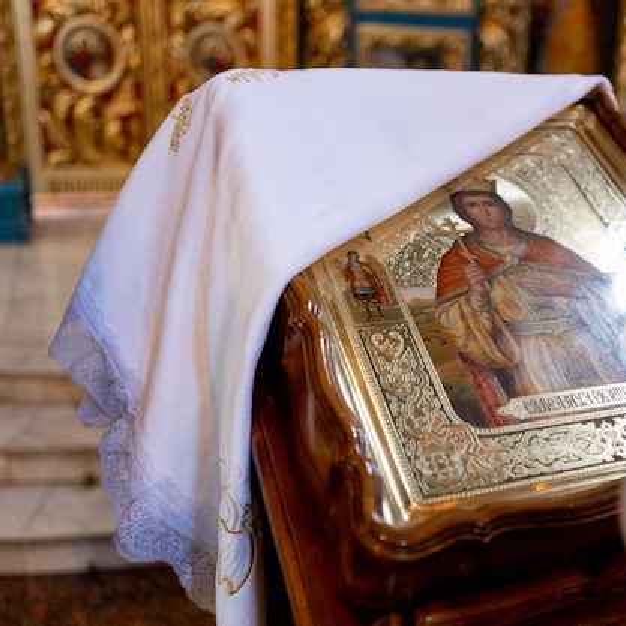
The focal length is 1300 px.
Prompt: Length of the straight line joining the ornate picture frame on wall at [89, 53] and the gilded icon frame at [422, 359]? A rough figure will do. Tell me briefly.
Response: Close to 224 cm.

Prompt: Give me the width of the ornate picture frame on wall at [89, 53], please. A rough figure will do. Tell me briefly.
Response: Around 19 cm across.

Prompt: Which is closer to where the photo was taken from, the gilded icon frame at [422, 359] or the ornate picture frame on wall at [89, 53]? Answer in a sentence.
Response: The gilded icon frame sits closer.

